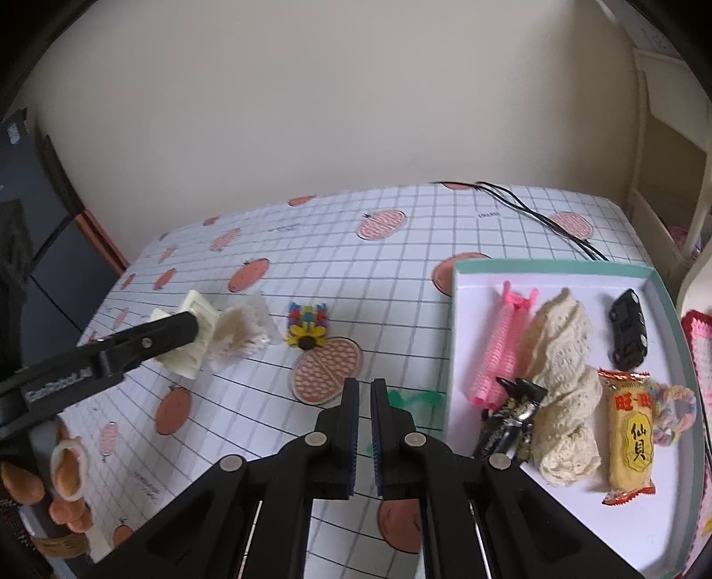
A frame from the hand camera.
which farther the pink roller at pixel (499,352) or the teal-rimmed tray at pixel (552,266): The teal-rimmed tray
